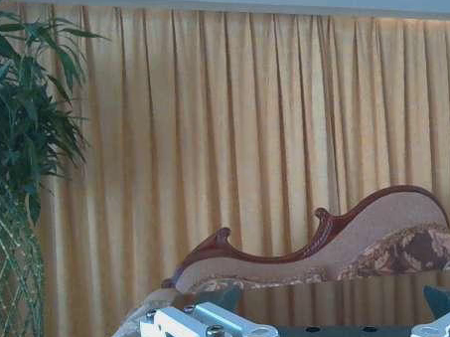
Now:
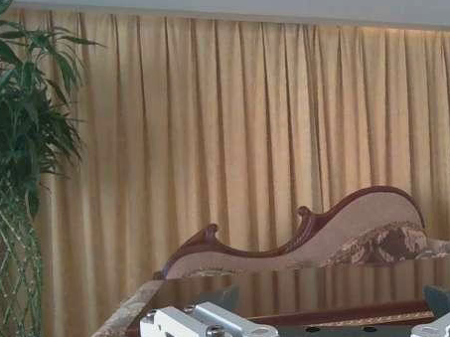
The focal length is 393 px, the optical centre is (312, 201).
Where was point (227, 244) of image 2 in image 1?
[240, 249]
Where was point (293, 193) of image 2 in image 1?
[308, 194]
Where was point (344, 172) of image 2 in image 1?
[361, 172]
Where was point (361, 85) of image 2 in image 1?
[378, 80]
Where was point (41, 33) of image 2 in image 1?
[40, 25]
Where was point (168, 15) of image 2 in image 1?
[175, 7]
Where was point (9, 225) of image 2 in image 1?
[8, 231]
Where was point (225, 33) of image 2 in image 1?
[236, 25]
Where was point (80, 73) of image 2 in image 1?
[83, 67]
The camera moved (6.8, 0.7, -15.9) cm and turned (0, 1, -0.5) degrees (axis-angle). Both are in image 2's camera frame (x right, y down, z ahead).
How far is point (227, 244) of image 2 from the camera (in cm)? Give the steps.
Same point in image 1: (240, 249)
Lens distortion: small
With the camera's turn undone = (240, 249) rotated by (0, -1, 0.5) degrees = (232, 248)
Shift in x = 232 - 227 = 5 px, too small to triangulate
Depth by eye ≈ 282.6 cm
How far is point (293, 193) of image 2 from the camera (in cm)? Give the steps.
Same point in image 1: (308, 194)
Lens distortion: small
With the camera's turn undone = (308, 194) rotated by (0, -1, 0.5) degrees = (301, 194)
Shift in x = 301 - 293 = 8 px, too small to triangulate
Depth by eye ≈ 293.4 cm
